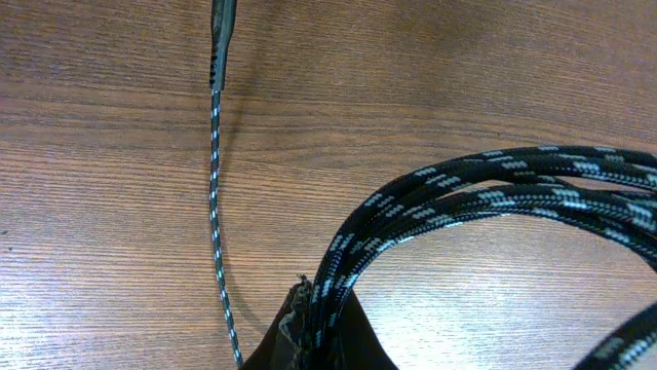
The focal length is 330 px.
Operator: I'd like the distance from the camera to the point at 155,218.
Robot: 18.0 centimeters
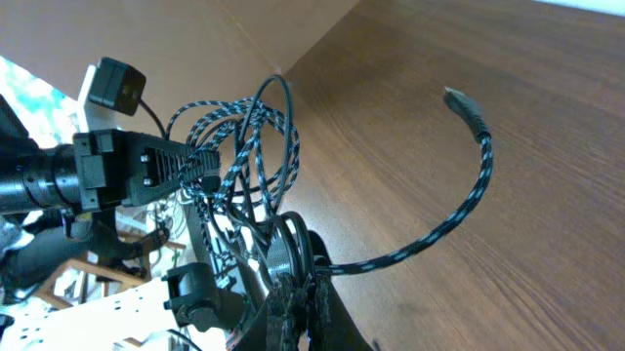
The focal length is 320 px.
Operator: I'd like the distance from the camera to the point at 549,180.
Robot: 41.8 centimeters
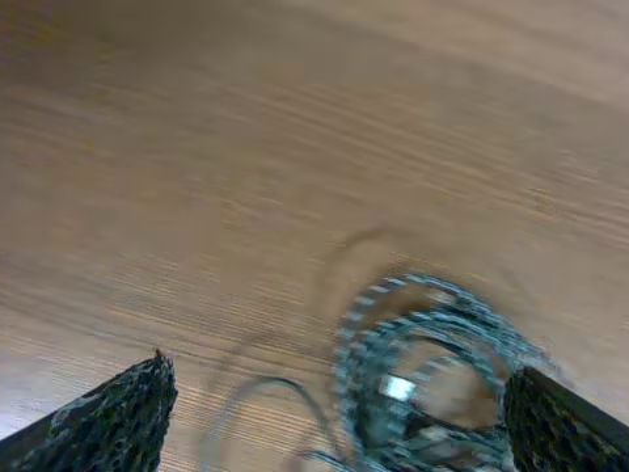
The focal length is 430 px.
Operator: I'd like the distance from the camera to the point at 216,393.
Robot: 28.4 centimeters
